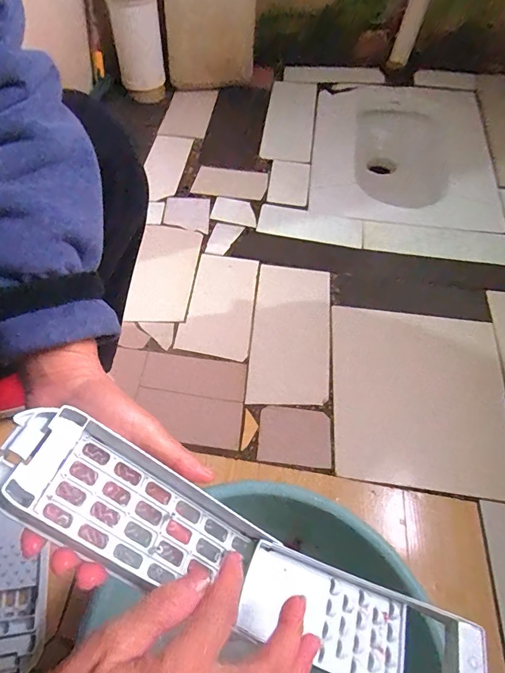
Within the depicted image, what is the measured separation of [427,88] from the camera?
1.23 metres

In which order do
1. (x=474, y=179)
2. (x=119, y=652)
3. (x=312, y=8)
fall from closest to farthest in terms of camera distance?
(x=119, y=652) < (x=474, y=179) < (x=312, y=8)

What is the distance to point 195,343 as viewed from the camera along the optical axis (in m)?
0.69

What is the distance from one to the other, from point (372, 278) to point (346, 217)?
0.19 m

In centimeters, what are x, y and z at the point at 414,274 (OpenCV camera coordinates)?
(30.4, -11.5, 84.4)

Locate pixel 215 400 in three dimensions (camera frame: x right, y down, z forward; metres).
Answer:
(-0.060, 0.100, 0.628)

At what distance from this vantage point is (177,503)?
27.1 cm

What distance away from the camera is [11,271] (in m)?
0.25

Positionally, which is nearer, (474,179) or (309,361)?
(309,361)

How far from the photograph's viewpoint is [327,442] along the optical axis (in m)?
0.61

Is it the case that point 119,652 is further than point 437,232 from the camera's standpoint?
No

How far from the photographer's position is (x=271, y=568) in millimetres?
279

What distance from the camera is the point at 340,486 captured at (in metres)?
0.57

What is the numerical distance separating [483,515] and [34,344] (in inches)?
23.27

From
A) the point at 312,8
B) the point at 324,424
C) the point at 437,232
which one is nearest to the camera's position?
the point at 324,424

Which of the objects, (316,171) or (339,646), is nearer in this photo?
(339,646)

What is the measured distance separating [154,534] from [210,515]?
43 mm

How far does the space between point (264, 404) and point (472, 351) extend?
1.229 feet

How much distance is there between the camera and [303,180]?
1013 mm

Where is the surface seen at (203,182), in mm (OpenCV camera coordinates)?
(-120, -350, 978)

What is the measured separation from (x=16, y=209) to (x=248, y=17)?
1.08m

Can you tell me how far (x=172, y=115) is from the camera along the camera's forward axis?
43.98 inches

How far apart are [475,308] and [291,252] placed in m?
0.35
